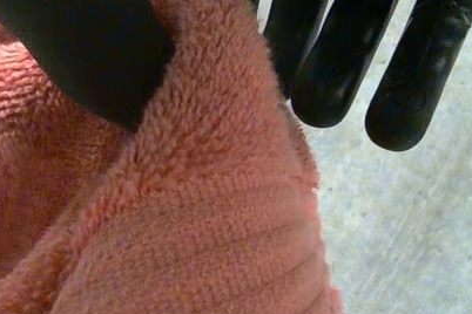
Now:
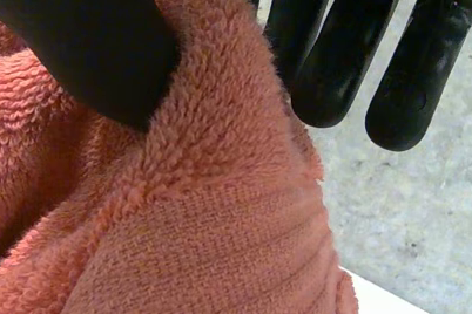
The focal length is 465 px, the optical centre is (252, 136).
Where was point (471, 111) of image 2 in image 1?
out of view
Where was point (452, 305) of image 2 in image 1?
out of view
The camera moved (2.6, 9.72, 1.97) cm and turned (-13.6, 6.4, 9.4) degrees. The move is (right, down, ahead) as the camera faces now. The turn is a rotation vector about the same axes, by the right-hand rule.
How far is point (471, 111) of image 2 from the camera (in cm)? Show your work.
Same point in image 1: out of view, so can't triangulate
Depth ≈ 60.6 cm
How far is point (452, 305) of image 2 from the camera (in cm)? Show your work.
Same point in image 1: out of view, so can't triangulate
Depth ≈ 62.4 cm
